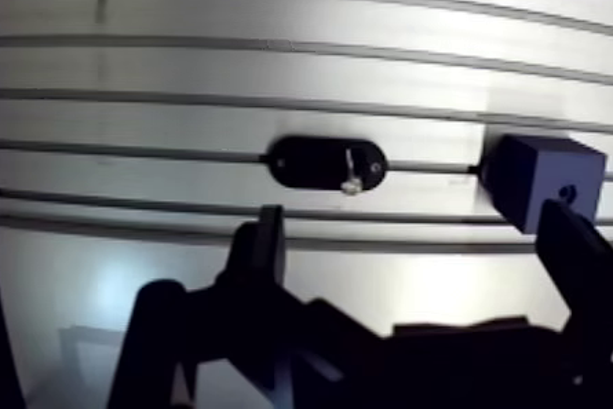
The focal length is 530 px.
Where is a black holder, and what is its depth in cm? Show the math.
Location: (305, 161)
Opposite edges: (260, 159), (388, 169)
Apparent size = sqrt((388 - 260)**2 + (169 - 159)**2) = 128 px
Physical size ~ 11.4 cm
Distance = focal length * physical size / apparent size = 530 * 11.4 / 128 = 47.2 cm
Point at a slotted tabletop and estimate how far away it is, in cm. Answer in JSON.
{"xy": [291, 17], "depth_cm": 44.0}
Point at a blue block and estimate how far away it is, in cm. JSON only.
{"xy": [543, 182], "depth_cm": 41.7}
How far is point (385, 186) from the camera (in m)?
0.481
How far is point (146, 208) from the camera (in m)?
0.473
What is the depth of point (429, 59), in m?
0.465
